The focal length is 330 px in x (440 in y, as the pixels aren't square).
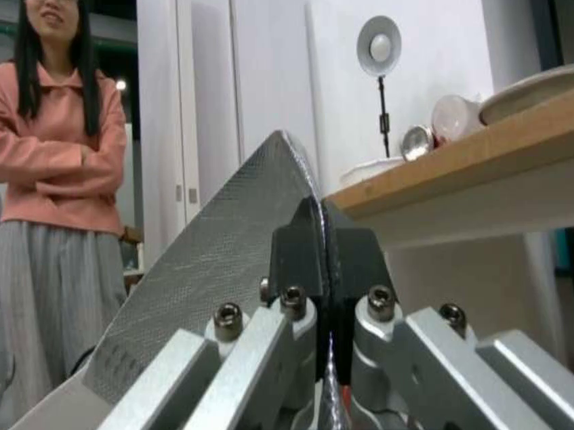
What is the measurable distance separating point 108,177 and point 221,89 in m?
0.657

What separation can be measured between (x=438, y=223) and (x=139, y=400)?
0.406 meters

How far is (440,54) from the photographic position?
1.069 metres

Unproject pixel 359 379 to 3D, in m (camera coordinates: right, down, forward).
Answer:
(0.021, 0.035, 0.094)

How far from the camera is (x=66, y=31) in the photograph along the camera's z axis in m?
1.027

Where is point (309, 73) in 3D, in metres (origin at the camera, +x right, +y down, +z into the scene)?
(0.121, -0.567, 1.765)

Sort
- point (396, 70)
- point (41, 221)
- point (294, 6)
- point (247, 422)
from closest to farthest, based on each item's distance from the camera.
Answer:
point (247, 422) → point (41, 221) → point (396, 70) → point (294, 6)

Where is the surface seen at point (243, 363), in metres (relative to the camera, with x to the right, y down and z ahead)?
(-0.009, 0.024, 0.072)

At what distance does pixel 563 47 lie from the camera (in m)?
0.987

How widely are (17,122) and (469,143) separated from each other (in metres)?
1.180

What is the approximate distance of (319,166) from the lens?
173.6 centimetres

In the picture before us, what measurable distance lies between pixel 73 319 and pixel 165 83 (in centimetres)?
71.8

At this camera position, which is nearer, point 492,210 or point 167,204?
point 492,210

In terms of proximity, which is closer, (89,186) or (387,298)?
(387,298)

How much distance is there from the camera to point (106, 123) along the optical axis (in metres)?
1.081

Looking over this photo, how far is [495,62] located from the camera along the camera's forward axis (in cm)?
93.2

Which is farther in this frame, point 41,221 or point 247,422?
point 41,221

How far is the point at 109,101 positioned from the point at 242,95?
58.9cm

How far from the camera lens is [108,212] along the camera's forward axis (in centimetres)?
104.9

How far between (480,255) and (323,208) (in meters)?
1.037

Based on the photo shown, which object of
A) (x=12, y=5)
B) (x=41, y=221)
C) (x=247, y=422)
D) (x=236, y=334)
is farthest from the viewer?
(x=12, y=5)

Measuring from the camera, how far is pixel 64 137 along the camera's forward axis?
1016 mm

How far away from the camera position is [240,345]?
0.250 ft
